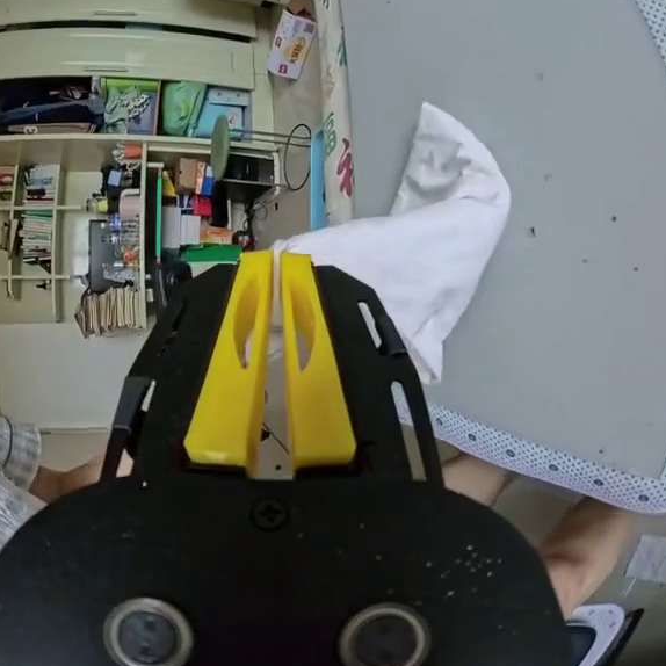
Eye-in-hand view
[request] Give me the depth of the grey sheet located at (506, 46). Measure in feet.
[reply] 0.7 feet
[request] Tell me the distance between the grey sheet located at (506, 46) and the point at (171, 174). Measure in feet.
[reply] 8.5 feet
[request] The point at (171, 174) is how far from the camera? Measure in feet.
[reply] 7.0 feet
